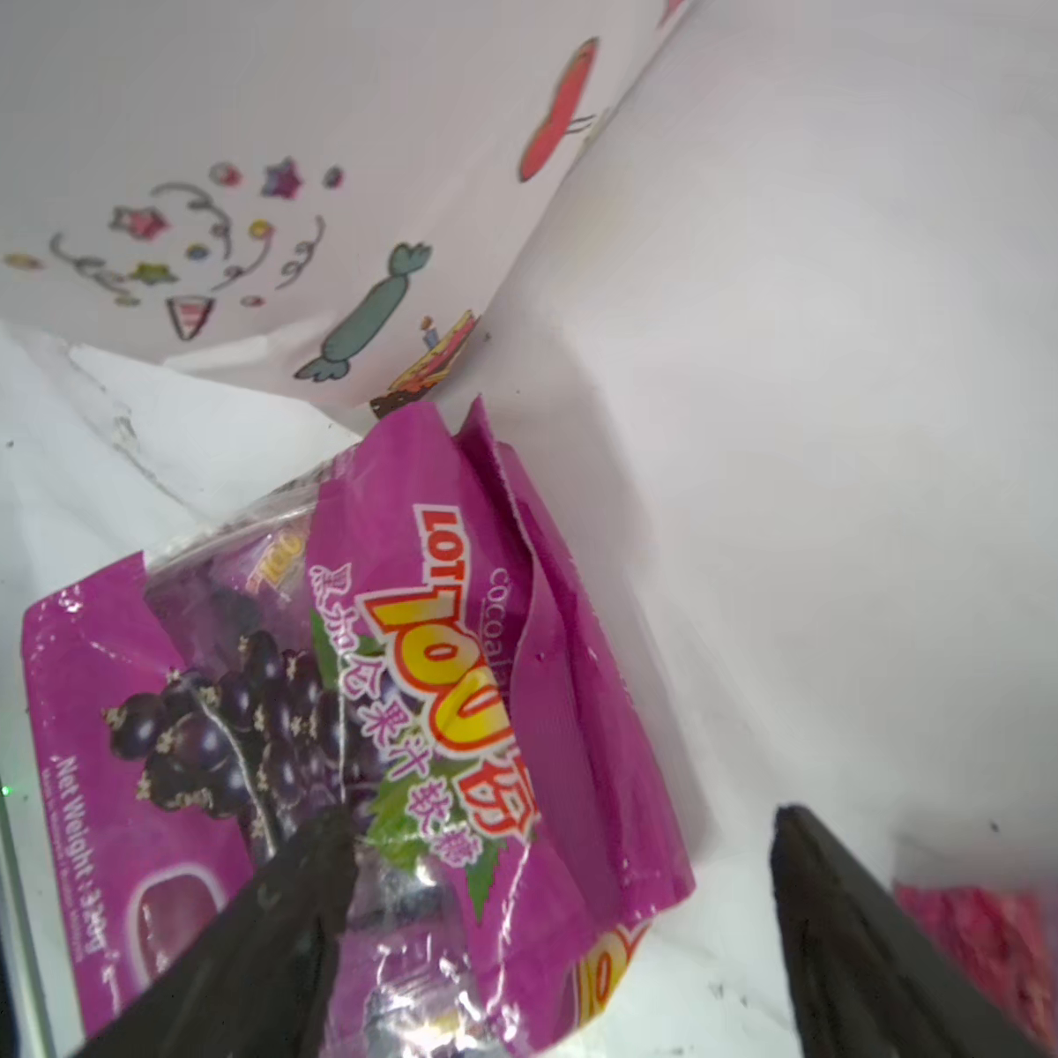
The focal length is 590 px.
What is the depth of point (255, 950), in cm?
6.6
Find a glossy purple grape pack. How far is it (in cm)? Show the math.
Position in the image: (357, 651)
Edges: (61, 899), (617, 670)
Size in the image = √((617 - 61)² + (899 - 670)²) = 601 px
Actual size ≈ 14.1 cm
Distance from the camera = focal length × actual size / size in the image = 590 × 14.1 / 601 = 13.8 cm
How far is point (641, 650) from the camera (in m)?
0.175
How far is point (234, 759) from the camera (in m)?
0.137
